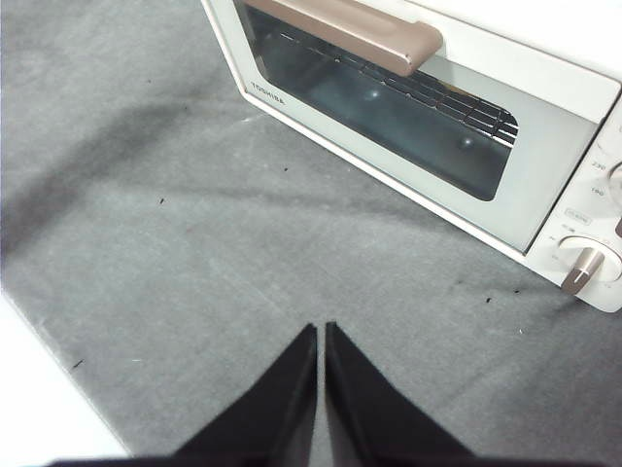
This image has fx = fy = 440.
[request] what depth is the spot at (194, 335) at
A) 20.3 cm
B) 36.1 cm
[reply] B)
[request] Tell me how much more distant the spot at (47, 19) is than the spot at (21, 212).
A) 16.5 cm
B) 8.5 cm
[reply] A)
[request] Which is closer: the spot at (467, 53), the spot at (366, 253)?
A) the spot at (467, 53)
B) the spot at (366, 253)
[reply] A)
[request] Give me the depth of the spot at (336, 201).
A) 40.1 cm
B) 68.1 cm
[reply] A)
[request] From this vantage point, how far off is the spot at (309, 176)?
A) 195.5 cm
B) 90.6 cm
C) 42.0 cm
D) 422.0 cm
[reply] C)
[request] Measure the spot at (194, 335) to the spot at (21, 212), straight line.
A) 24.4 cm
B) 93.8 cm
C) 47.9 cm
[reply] A)
